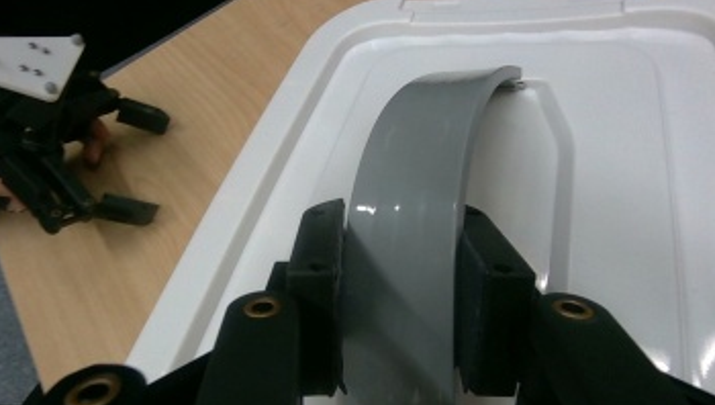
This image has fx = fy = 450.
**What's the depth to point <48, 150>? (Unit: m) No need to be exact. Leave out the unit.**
0.30

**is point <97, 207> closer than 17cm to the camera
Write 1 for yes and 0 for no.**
0

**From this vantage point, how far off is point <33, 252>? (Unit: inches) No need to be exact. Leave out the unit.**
13

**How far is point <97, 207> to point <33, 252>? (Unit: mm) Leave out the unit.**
87

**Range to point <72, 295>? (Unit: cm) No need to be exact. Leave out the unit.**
32

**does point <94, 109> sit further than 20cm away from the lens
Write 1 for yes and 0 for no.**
1

